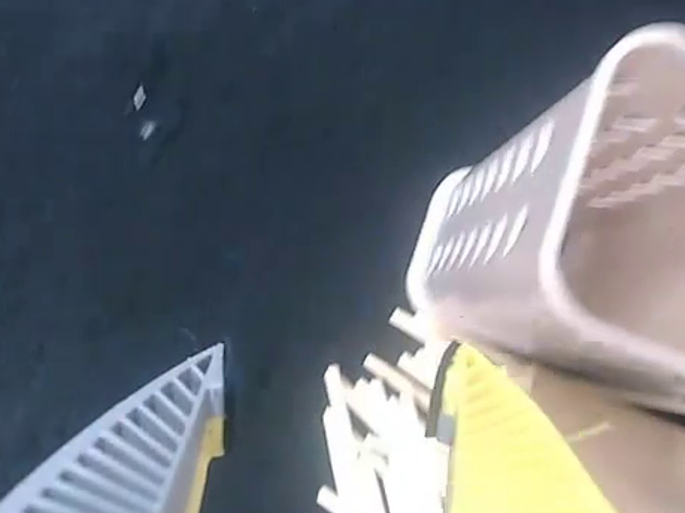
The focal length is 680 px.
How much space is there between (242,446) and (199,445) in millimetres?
199

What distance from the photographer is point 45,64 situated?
11.63 inches

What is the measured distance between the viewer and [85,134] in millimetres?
296

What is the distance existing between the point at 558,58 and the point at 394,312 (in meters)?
0.14

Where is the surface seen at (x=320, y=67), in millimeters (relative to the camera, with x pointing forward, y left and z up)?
(309, 10, 86)

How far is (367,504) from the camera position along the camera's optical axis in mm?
302

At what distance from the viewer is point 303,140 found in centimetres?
30.7

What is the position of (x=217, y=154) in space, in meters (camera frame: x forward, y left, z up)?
(0.302, 0.056, 0.046)

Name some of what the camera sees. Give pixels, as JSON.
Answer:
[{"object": "basket", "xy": [630, 242]}]

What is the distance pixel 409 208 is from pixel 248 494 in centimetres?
14.7

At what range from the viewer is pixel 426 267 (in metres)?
0.30

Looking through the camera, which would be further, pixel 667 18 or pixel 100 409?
pixel 667 18

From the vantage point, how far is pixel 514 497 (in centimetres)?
9.2

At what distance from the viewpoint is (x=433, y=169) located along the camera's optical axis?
0.31 m

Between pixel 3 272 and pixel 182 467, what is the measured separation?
0.758ft

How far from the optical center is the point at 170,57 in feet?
0.99
